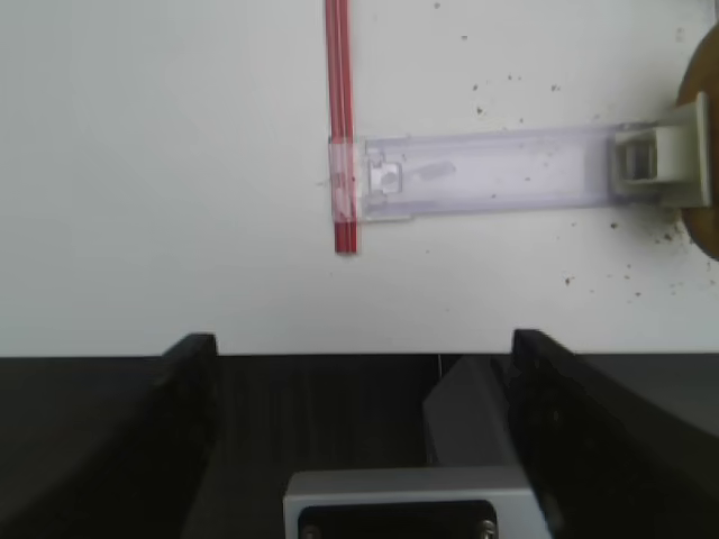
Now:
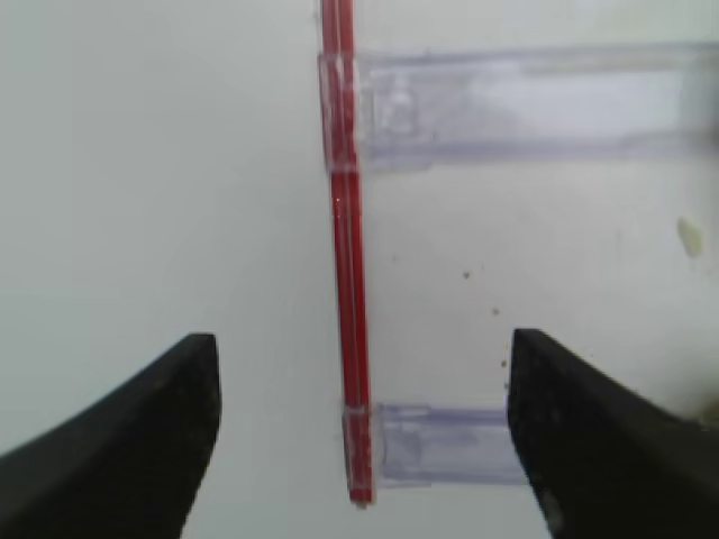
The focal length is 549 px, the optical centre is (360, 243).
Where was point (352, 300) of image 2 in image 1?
[337, 33]
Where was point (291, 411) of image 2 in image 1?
[280, 160]
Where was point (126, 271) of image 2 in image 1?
[136, 22]
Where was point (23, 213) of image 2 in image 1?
out of view
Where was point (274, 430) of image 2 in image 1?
[263, 184]
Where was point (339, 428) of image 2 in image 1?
[326, 174]
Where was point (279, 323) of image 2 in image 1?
[271, 64]
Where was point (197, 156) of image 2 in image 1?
out of view
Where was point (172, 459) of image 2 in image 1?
on the gripper
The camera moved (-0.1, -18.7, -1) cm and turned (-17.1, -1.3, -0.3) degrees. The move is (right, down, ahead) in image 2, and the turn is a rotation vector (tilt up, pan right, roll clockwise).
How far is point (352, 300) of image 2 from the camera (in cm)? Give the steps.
In image 1: (337, 33)
Lens distortion: small
Corrected for the turn = (337, 33) rotated by (17.1, 1.3, 0.3) degrees = (348, -186)
Parallax in y = -186 - 300 = -486 px
Pixels from centre = -186 - 243 = -429 px
Depth = (focal length * move down - pixels from centre * move ahead) / parallax = (549 * (-18.7) - (-429) * (-1)) / (-486) = (-10266.3 - 429) / (-486) = -10695.3 / (-486) = 22.0 cm
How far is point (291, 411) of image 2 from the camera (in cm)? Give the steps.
In image 1: (280, 160)
Lens distortion: small
Corrected for the turn = (280, 160) rotated by (17.1, 1.3, 0.3) degrees = (287, -21)
Parallax in y = -21 - 411 = -432 px
Pixels from centre = -21 - 243 = -264 px
Depth = (focal length * move down - pixels from centre * move ahead) / parallax = (549 * (-18.7) - (-264) * (-1)) / (-432) = (-10266.3 - 264) / (-432) = -10530.3 / (-432) = 24.4 cm
